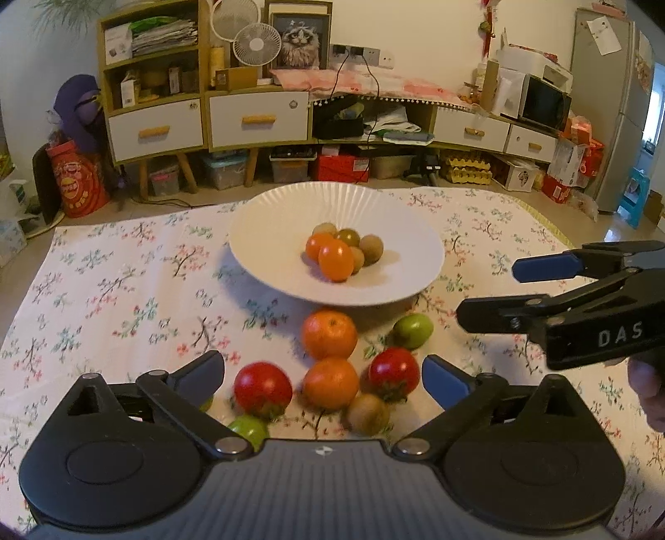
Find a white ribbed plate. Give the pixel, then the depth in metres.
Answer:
[270,232], 0.318 metres

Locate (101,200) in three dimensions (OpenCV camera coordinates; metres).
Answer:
(-0.964, -0.368, 1.058)

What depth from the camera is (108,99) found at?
0.77m

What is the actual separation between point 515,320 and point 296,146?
119.5 cm

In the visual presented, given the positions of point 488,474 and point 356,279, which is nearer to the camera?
point 488,474

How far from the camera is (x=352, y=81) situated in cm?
100.8

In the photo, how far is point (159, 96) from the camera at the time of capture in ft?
2.94

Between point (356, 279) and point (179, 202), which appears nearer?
point (356, 279)

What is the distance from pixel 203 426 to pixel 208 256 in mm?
278

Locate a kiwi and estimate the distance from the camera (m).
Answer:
(368,413), 0.186 m

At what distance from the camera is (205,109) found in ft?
3.00

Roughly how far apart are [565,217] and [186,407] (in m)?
1.92

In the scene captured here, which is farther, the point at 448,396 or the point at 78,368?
the point at 78,368

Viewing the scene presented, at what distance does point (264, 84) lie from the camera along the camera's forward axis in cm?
97.4

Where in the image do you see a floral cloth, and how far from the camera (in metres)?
(124, 290), 0.272 metres

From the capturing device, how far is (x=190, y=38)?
2.351 ft

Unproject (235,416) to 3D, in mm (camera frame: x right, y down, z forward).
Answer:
(-62, 93, 198)

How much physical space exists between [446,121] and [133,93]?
4.159 ft

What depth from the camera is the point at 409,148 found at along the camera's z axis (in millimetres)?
1261

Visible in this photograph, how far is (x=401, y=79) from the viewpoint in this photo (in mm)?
1092
